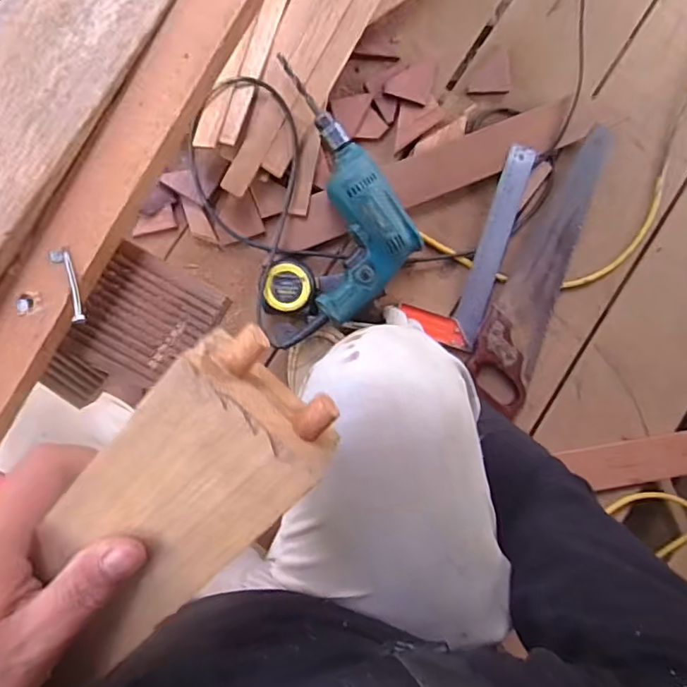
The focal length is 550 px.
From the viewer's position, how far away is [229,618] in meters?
0.36

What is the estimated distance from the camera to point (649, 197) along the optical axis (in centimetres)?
84.2

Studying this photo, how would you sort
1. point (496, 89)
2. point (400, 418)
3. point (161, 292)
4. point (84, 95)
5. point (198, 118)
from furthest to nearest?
point (496, 89) > point (198, 118) > point (400, 418) > point (161, 292) > point (84, 95)

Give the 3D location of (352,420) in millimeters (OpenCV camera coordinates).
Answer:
(5, 48, 338)

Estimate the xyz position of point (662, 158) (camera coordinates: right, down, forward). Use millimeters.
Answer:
(487, -283, 838)

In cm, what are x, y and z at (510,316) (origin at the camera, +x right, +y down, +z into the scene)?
(24.7, -4.0, 81.1)

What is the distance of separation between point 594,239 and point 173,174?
613 mm

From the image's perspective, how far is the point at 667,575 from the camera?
35.0 cm

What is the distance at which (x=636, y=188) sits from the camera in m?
0.83

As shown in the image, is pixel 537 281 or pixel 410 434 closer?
pixel 410 434

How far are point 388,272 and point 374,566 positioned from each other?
45.1cm

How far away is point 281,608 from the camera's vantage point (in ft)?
1.25

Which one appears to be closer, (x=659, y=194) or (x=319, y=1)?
(x=319, y=1)

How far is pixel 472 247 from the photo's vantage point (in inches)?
31.43

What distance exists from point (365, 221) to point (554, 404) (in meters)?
0.42

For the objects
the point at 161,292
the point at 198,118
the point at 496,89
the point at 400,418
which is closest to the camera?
the point at 161,292

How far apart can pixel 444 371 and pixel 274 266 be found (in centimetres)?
41.1

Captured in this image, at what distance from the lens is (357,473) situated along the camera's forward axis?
1.107 ft

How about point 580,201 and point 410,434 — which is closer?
point 410,434

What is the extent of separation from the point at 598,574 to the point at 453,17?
744mm

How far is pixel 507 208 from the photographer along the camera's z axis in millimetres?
800

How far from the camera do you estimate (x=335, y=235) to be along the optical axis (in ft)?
2.47

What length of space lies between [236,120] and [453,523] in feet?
1.86
